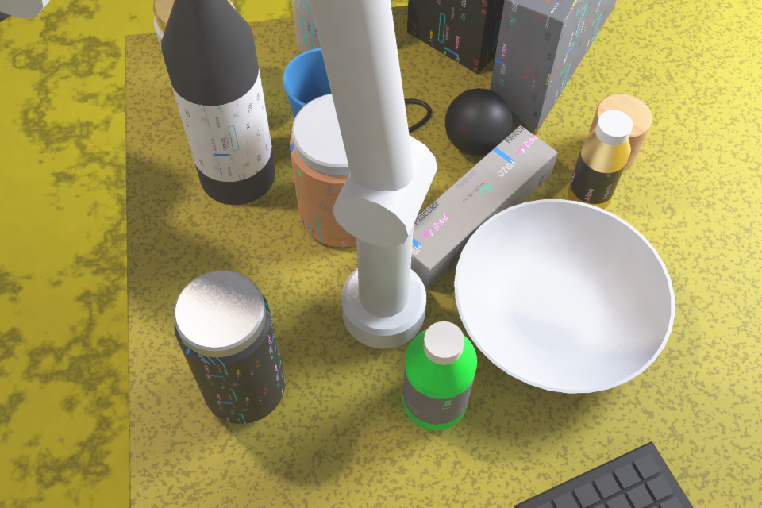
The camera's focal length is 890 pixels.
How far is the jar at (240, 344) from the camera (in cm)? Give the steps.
Real span ~ 6.7 cm
Edge pixels: (186, 358), (274, 336)
Span in the image = sqrt((274 - 186)**2 + (358 - 336)**2) = 91 px
Distance = focal length * real span / span in the image = 890 * 6.7 / 91 = 65.5 cm
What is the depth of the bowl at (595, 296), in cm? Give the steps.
Real span ~ 19.2 cm
Edge pixels: (455, 296), (674, 296)
Span in the image = 674 - 455 = 219 px
Distance = focal length * real span / span in the image = 890 * 19.2 / 219 = 78.0 cm
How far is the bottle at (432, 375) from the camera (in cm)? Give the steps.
Real span ~ 5.4 cm
Edge pixels: (404, 373), (473, 378)
Span in the image = sqrt((473 - 404)**2 + (378 - 373)**2) = 69 px
Distance = focal length * real span / span in the image = 890 * 5.4 / 69 = 69.7 cm
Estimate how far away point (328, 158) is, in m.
0.743
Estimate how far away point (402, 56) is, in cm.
97.6
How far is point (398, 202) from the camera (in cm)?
61.2
